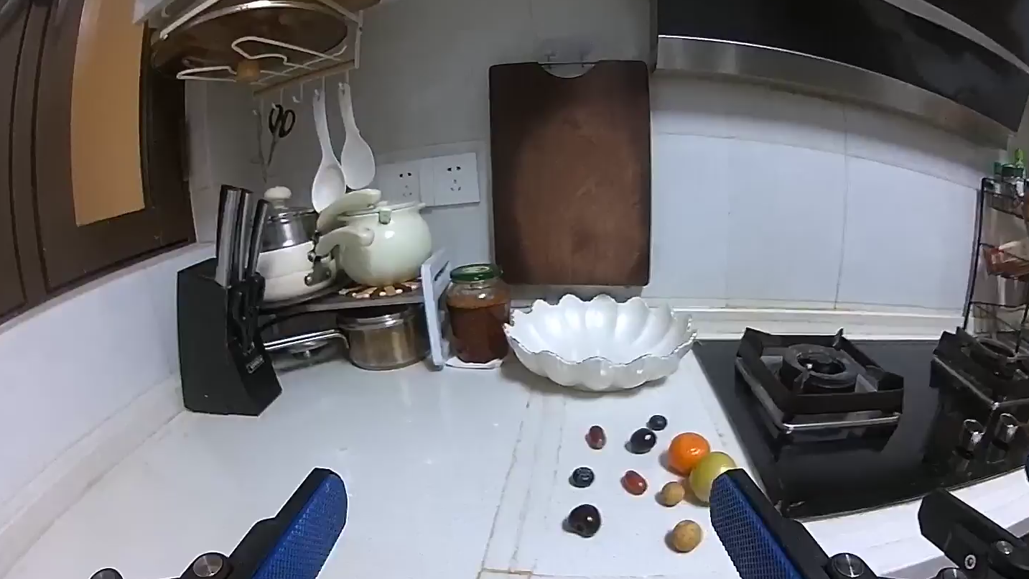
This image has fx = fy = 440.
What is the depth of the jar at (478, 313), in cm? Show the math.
Real size: about 9.3 cm
Endpoints: (449, 313), (509, 313)
Apparent size = 509 - 449 = 60 px
Distance from the camera = focal length * real size / apparent size = 440 * 9.3 / 60 = 68.2 cm
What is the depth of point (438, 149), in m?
0.72
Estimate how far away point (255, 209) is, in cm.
50.3
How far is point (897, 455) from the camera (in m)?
0.37
